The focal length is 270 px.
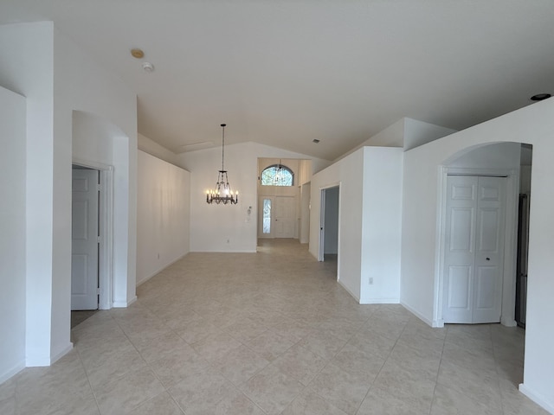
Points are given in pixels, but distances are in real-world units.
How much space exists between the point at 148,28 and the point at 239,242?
664cm

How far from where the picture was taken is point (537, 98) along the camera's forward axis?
10.4 feet

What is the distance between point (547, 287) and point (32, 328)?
4.44 metres

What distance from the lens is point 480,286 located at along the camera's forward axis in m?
3.55

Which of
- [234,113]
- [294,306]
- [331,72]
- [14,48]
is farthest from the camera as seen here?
[234,113]

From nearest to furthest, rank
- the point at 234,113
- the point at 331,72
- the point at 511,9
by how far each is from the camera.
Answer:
the point at 511,9
the point at 331,72
the point at 234,113

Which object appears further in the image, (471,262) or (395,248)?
(395,248)

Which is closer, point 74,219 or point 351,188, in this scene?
point 74,219

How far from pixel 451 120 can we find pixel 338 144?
268 centimetres

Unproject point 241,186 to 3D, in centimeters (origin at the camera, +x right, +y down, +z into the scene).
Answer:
(-113, -68, 852)

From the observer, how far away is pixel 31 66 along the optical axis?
8.06 ft

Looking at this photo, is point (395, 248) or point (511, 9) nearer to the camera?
point (511, 9)

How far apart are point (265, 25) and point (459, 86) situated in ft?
7.84

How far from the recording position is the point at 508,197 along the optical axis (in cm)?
348

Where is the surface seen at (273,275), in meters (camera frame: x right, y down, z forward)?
(-0.09, 1.51, 5.90)

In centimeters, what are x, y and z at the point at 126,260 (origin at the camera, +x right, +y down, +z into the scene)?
(-221, 78, 389)

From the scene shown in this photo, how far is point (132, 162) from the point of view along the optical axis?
3.92 metres

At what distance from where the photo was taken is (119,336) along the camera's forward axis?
3.04 m

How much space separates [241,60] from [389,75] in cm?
183

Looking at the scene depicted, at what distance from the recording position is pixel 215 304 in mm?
4094

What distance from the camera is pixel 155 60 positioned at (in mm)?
3236

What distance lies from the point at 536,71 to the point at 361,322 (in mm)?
3397

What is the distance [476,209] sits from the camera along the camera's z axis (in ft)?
11.5
